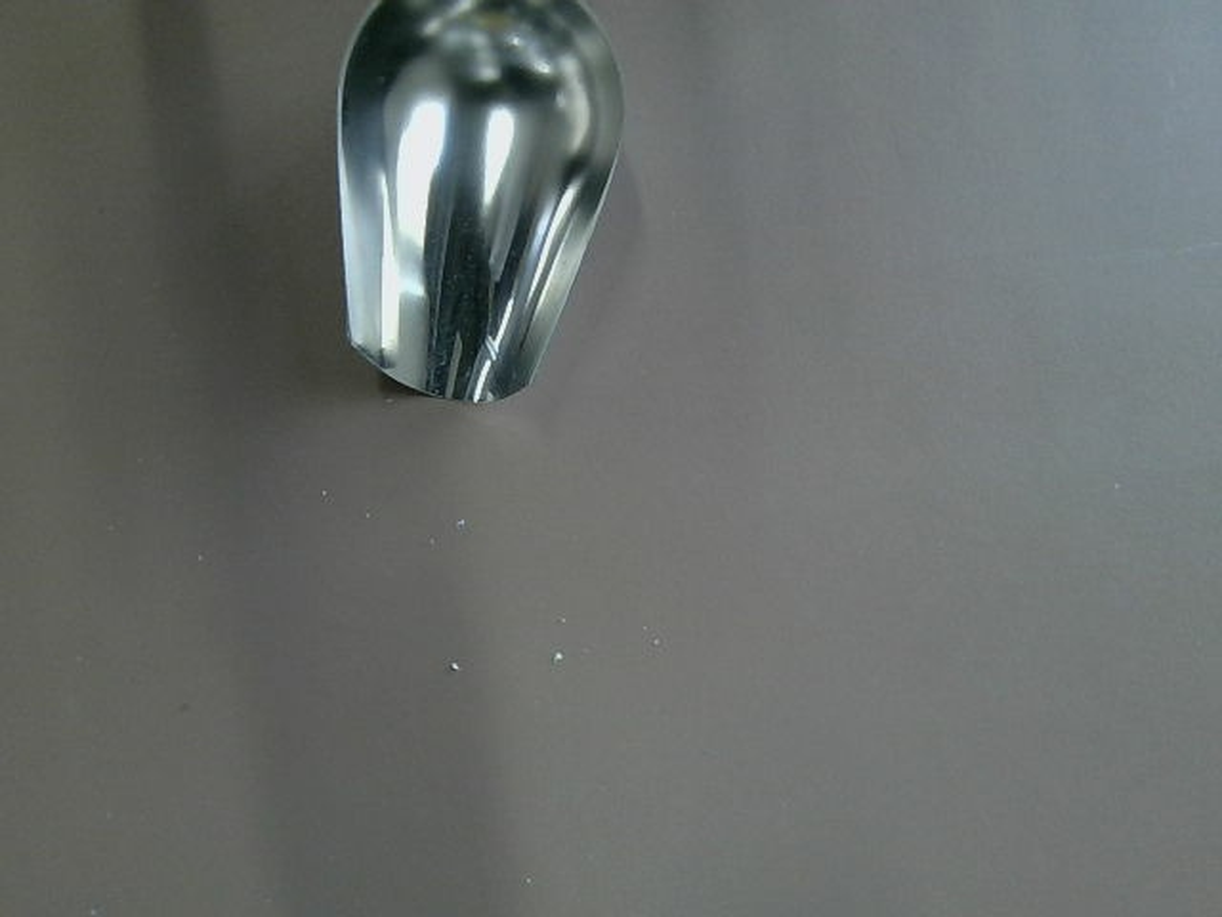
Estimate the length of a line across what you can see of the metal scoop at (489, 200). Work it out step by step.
Real size: about 9.0 cm
Edges: (342, 200), (602, 200)
Size in pixels = 602 - 342 = 260 px
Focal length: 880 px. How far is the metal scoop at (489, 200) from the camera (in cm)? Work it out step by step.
Depth = focal length * real size / size in pixels = 880 * 9.0 / 260 = 30.5 cm
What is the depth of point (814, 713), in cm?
33.7
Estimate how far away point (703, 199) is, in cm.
33.4
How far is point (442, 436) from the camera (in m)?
0.337
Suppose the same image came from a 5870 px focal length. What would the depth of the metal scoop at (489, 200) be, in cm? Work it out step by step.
Depth = focal length * real size / size in pixels = 5870 * 9.0 / 260 = 203.2 cm
